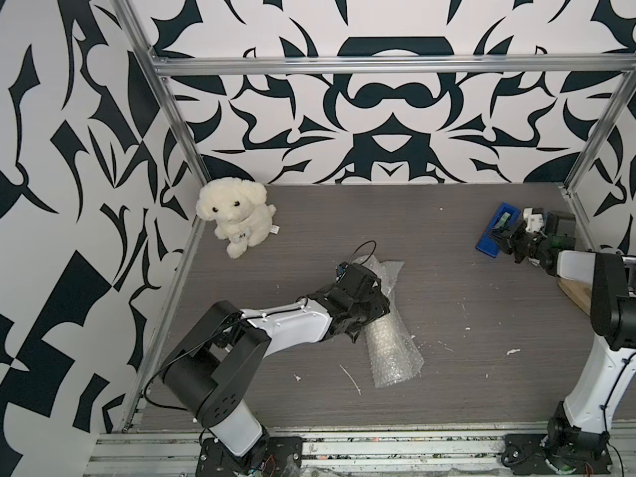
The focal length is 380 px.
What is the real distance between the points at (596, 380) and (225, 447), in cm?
59.6
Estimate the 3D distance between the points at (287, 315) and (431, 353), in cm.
43.7
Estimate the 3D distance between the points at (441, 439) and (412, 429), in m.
0.06
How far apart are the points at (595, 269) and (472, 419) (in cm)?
42.2
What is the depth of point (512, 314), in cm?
95.7
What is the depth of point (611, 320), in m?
0.54
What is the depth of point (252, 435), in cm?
62.8
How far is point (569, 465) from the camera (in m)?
0.69
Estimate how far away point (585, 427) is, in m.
0.64
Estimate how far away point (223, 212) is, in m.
0.93
